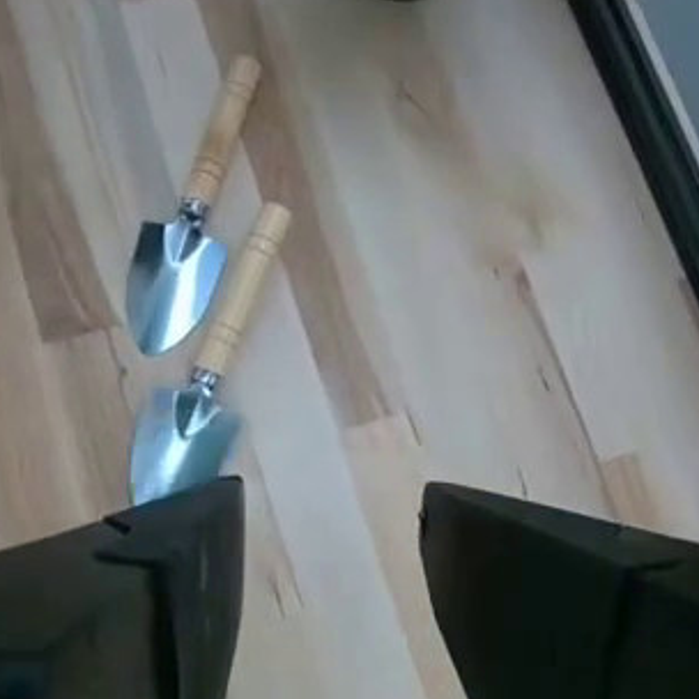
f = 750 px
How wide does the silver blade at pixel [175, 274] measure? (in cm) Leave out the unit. 4
